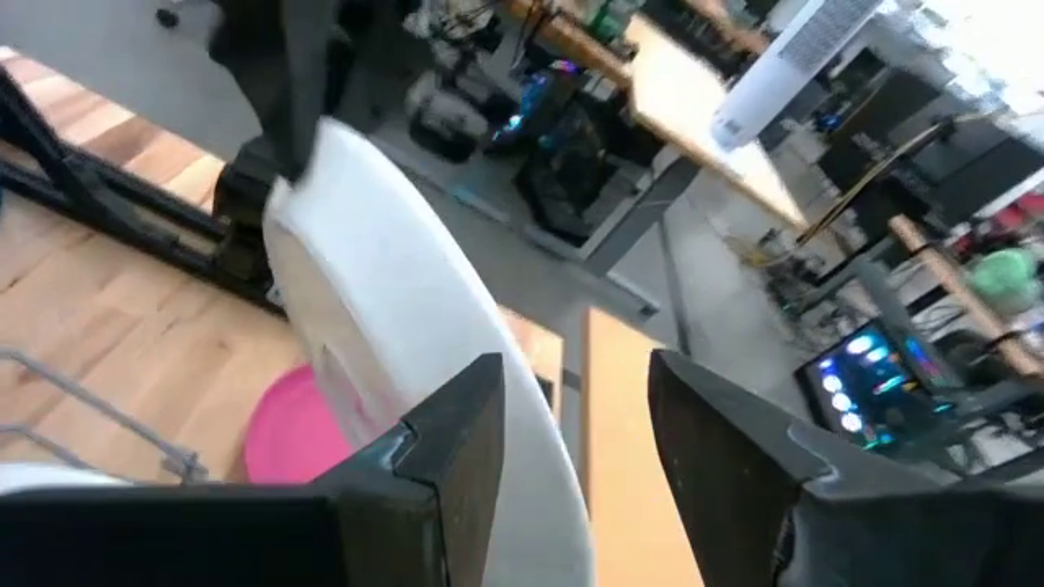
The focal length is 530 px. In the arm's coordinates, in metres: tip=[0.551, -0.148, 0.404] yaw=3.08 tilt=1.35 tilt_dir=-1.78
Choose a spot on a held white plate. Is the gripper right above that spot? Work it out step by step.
Held white plate: pixel (384, 310)
Where the gripper would land: below the picture
Offset right in the picture ≈ -0.034 m
Offset up in the picture ≈ 0.047 m
Picture right, in the arm's axes = (cos(yaw), sin(yaw)) = (cos(3.08), sin(3.08)) = (-0.998, 0.062)
Picture up, in the arm's axes = (-sin(yaw), cos(yaw)) = (-0.062, -0.998)
Move = offset right * picture right + offset up * picture up = -0.034 * (-0.998, 0.062) + 0.047 * (-0.062, -0.998) = (0.031, -0.049) m
Target = tip + move = (0.551, -0.148) + (0.031, -0.049) = (0.582, -0.197) m
Distance to move = sqrt(0.031^2 + (-0.049)^2) = 0.058 m
Lined up (within 0.02 m)? 0.058 >= 0.02, so no
